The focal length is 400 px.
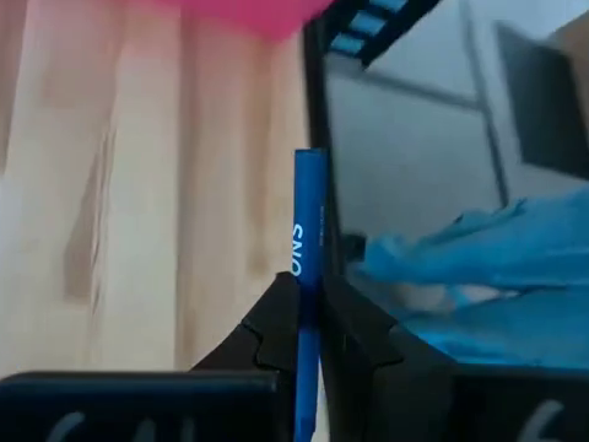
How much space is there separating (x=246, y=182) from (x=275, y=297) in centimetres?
17.5

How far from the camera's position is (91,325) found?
195 mm

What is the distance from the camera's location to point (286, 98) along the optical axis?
0.944 ft

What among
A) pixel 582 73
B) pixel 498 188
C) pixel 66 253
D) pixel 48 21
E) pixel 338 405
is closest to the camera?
pixel 338 405

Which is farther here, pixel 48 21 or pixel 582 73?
pixel 582 73

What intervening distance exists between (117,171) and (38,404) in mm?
206

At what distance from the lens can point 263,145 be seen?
269mm

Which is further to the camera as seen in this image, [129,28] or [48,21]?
[129,28]

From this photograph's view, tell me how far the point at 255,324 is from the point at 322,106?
25.3 cm

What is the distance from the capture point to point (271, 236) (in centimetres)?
25.5

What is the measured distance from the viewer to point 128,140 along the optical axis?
22.7 centimetres

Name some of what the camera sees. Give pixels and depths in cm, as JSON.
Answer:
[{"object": "blue pen", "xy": [307, 233], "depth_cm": 9.4}]

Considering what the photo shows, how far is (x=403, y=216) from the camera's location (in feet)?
4.73

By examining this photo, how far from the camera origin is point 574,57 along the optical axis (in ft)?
7.47

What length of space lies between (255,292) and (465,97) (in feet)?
6.03

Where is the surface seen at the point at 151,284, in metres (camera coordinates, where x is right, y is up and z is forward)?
(-0.079, -0.035, 0.214)

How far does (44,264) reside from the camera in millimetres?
192

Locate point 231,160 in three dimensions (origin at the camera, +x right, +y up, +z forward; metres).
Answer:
(-0.041, 0.039, 0.255)
